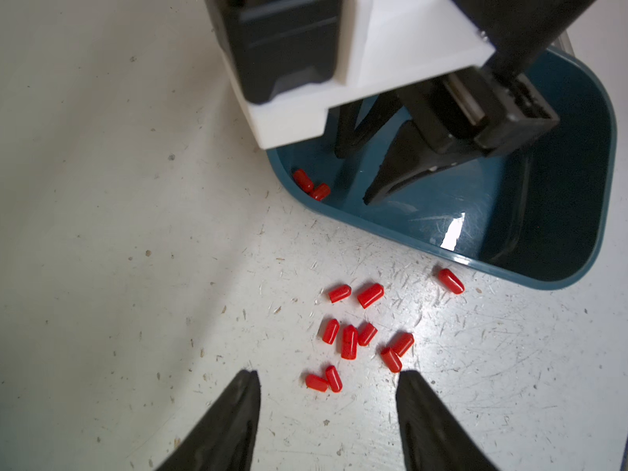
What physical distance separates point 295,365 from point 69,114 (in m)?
0.248

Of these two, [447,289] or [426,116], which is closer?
[426,116]

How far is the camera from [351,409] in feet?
0.688

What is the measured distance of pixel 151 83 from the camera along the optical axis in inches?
8.49

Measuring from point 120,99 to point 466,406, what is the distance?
1.200 feet

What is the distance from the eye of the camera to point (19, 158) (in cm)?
20.3

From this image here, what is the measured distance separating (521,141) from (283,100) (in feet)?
0.346

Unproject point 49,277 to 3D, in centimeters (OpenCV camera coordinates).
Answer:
(-18.7, 2.8, 19.8)

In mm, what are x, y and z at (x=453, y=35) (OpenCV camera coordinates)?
(48, -65, 88)

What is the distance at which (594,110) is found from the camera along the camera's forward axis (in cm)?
19.2

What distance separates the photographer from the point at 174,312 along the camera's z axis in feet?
0.667

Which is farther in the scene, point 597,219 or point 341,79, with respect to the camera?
point 597,219

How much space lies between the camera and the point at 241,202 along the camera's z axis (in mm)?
214

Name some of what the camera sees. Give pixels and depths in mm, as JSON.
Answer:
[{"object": "table", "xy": [76, 204], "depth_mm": 203}]

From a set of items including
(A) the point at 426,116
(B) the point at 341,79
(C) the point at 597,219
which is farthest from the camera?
(C) the point at 597,219

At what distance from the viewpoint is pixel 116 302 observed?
7.89 inches

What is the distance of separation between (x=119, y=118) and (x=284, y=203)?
0.139m

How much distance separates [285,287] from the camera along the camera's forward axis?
21.2cm
